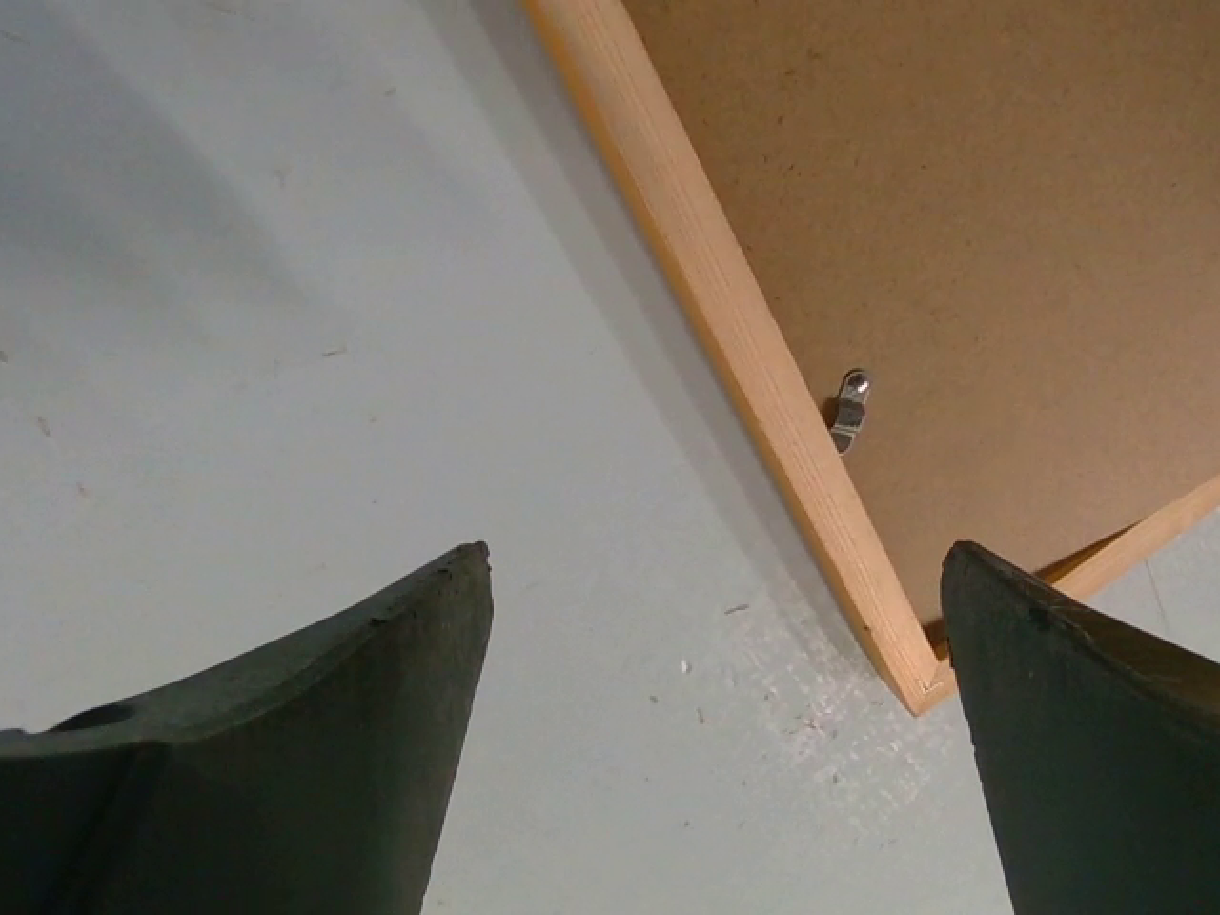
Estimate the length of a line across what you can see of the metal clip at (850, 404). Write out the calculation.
Actual size ≈ 2.3 cm
Edge pixels: (842, 453), (857, 368)
Size in the image = sqrt((857 - 842)^2 + (453 - 368)^2) = 86 px
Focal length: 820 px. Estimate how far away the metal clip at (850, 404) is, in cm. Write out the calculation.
Distance from the camera = focal length * actual size / size in the image = 820 * 2.3 / 86 = 21.9 cm
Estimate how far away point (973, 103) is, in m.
0.199
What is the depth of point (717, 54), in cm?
17.6
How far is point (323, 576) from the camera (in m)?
0.195
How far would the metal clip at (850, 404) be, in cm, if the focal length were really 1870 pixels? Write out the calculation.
Distance from the camera = focal length * actual size / size in the image = 1870 * 2.3 / 86 = 50.0 cm
